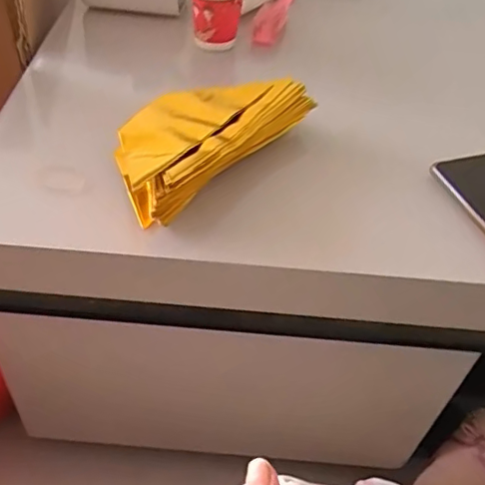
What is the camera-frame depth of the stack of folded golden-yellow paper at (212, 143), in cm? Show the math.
Edge pixels: (134, 211), (300, 83)
Actual span across the view ≈ 20.6 cm
Apparent span = sqrt((300 - 134)^2 + (211 - 83)^2) = 210 px
Focal length ≈ 560 px
Distance from the camera = focal length * actual span / apparent span = 560 * 20.6 / 210 = 54.9 cm
